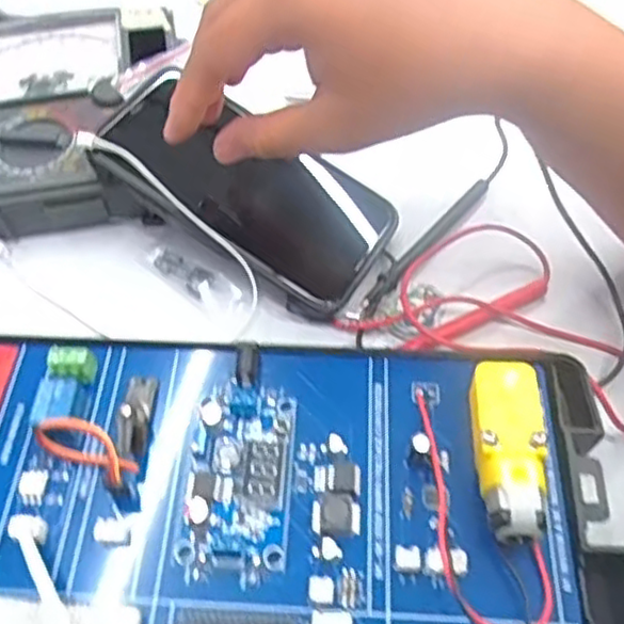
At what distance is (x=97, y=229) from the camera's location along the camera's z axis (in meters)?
0.39

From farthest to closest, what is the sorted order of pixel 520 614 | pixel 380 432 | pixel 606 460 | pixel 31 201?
pixel 31 201, pixel 606 460, pixel 380 432, pixel 520 614

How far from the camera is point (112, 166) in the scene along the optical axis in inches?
13.61

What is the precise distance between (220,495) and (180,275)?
137 mm

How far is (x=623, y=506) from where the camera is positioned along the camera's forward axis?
301 millimetres

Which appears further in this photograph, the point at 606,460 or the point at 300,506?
the point at 606,460

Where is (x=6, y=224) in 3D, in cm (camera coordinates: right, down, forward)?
(-15.8, -4.5, 36.7)

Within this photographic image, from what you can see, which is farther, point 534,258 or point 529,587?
point 534,258

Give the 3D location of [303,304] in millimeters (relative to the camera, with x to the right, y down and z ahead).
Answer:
(-4, -4, 348)

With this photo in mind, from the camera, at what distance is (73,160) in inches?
14.36

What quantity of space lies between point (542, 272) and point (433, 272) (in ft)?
0.18

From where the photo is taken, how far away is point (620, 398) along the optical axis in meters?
0.33

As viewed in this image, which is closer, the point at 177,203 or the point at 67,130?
the point at 177,203

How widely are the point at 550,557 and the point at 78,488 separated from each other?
0.572 feet

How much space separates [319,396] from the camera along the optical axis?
0.29 m

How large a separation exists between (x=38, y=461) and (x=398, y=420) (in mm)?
141

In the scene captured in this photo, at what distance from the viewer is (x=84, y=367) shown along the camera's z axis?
0.944 ft

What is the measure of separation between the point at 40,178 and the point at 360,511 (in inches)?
9.15

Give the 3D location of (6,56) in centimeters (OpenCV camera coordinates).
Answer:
(-18.2, -15.3, 42.0)

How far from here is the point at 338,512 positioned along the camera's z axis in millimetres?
260

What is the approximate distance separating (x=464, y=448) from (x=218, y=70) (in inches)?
6.74

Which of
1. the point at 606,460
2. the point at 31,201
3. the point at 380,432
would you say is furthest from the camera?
the point at 31,201

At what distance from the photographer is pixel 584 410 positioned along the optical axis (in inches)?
11.34
